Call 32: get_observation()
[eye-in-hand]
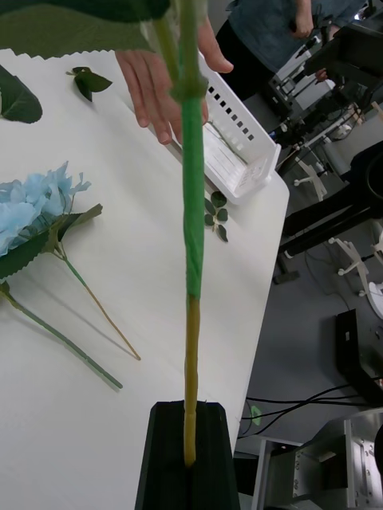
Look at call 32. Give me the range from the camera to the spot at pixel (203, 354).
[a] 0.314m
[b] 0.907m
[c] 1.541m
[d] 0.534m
d

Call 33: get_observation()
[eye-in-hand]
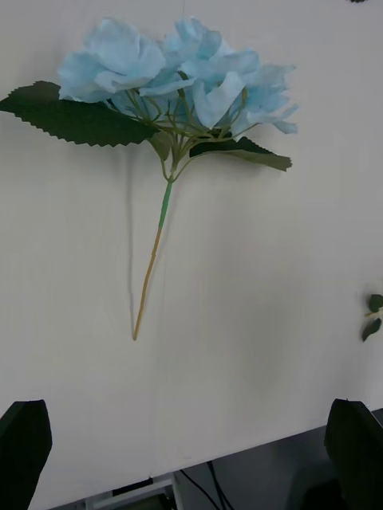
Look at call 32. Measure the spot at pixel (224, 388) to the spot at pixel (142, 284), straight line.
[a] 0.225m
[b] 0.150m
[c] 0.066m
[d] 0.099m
a

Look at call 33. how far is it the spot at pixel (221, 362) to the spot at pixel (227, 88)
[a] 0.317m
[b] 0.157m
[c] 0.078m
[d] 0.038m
a

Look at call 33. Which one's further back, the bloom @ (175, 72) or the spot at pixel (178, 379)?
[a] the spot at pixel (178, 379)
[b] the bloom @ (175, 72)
a

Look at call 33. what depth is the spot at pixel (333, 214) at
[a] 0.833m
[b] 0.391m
b

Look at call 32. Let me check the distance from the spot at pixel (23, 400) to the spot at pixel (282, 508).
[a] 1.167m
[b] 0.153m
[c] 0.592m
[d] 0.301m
c

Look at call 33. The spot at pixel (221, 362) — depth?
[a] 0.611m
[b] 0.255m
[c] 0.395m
c

